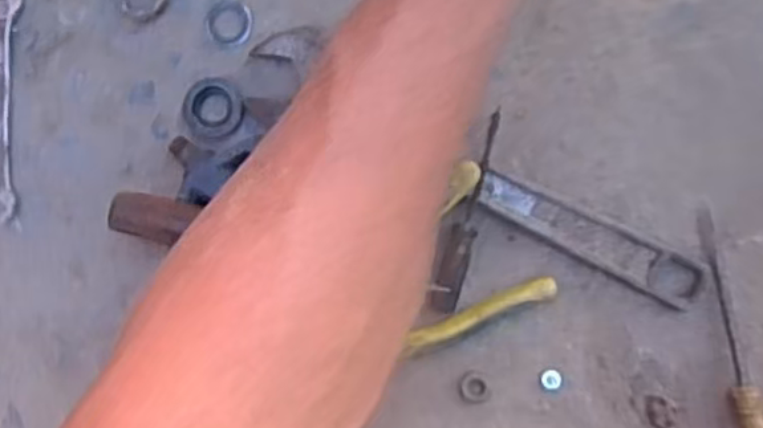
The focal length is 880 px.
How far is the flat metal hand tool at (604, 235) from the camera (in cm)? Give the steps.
Edge pixels: (478, 182), (700, 294)
Actual size across the view ~ 14.6 cm
Size in pixels = sqrt((700 - 478)**2 + (294 - 182)**2) = 249 px
Distance = focal length * actual size / size in pixels = 880 * 14.6 / 249 = 51.6 cm
